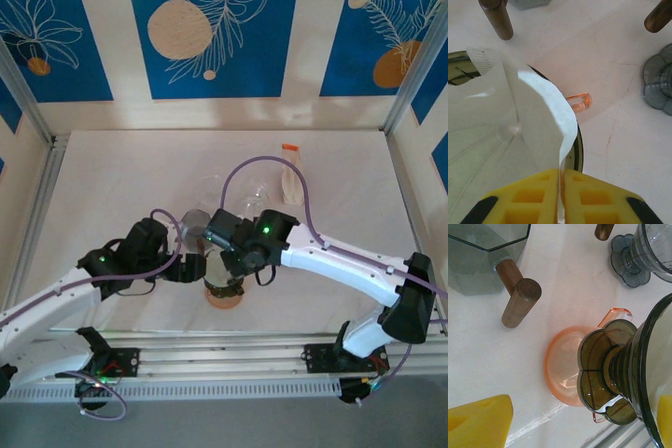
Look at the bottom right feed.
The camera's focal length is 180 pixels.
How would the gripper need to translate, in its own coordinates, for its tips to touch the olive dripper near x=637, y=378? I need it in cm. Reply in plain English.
You'd move 2.7 centimeters to the right, 1.2 centimeters up and 0.5 centimeters forward.
